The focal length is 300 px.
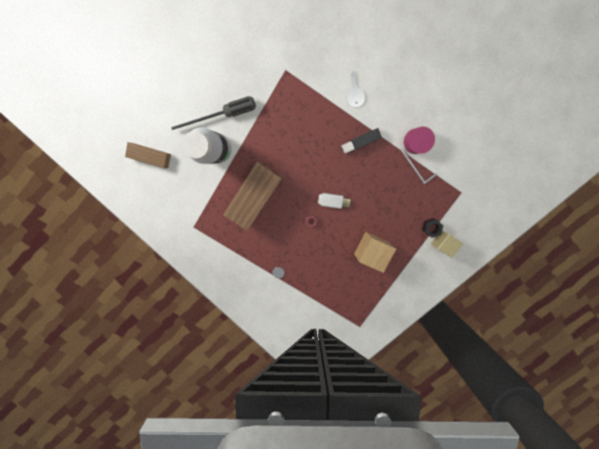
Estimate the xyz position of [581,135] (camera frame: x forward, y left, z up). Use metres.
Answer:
(0.437, -0.415, 0.131)

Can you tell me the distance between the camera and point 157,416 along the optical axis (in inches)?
52.84

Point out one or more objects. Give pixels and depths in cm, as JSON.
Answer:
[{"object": "block", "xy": [253, 195], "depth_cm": 41.5}, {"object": "bottle", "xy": [207, 146], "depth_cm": 34.8}, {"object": "coin", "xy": [278, 272], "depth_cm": 47.7}, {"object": "plug", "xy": [333, 200], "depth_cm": 44.5}, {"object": "screwdriver", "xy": [227, 110], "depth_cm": 41.1}, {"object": "nut", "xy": [311, 224], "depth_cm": 45.4}]

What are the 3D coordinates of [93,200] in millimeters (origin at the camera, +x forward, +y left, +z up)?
(1138, 791, 91)

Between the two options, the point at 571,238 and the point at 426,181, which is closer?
the point at 426,181

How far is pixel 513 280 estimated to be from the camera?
3.974 ft

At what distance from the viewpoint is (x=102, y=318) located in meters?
1.240

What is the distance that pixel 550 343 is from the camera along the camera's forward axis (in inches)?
50.09

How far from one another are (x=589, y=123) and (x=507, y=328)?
1111 millimetres

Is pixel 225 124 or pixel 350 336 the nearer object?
pixel 225 124

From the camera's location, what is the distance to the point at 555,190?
454 mm

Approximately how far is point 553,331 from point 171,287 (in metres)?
1.613

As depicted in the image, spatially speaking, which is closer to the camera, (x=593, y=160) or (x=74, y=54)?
(x=74, y=54)

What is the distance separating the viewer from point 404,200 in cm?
45.5

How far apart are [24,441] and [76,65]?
1818mm

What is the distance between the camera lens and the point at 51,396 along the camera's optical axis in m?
1.318

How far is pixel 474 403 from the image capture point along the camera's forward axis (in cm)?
133.3

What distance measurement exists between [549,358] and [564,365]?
0.078m
